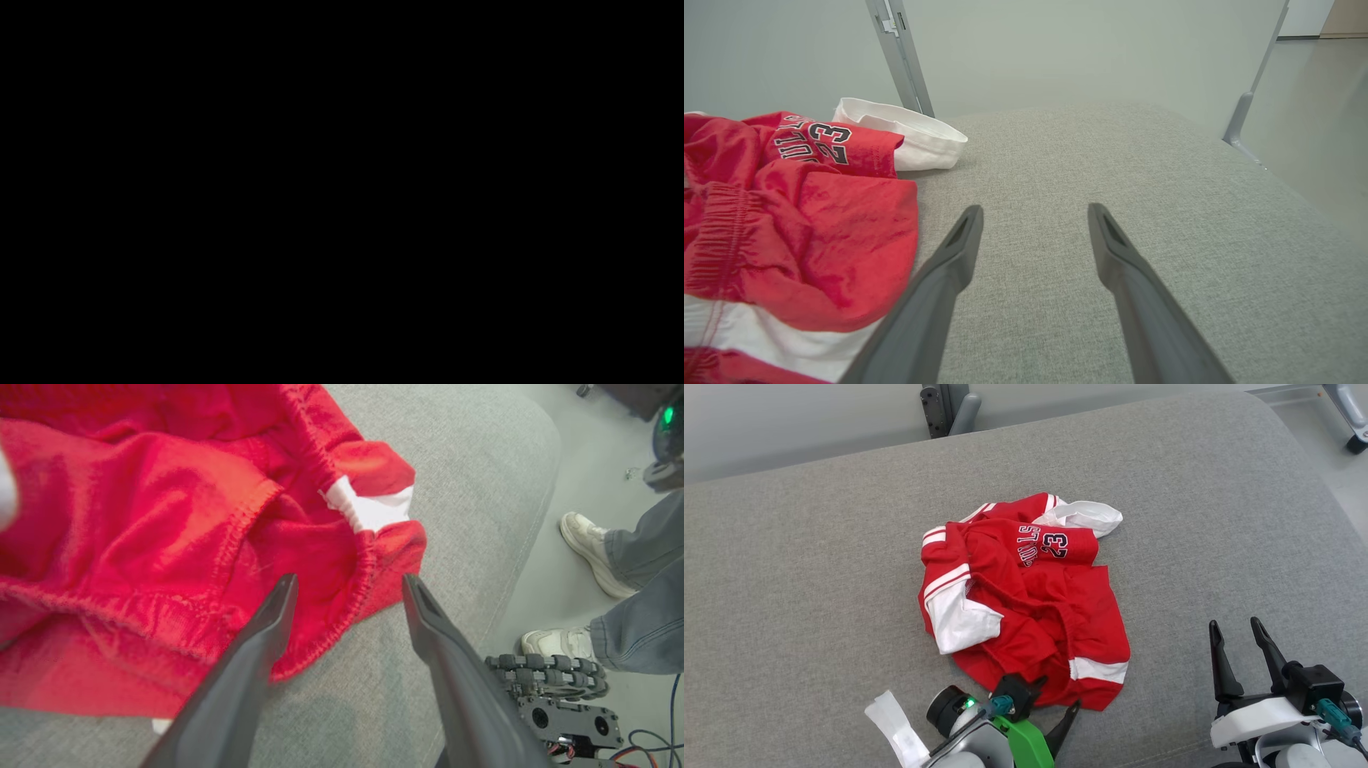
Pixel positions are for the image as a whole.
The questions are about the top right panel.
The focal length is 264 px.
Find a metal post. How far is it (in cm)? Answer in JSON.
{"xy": [899, 59], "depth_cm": 63.9}
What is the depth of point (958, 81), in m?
0.69
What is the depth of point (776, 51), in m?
0.59
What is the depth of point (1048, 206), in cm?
23.9
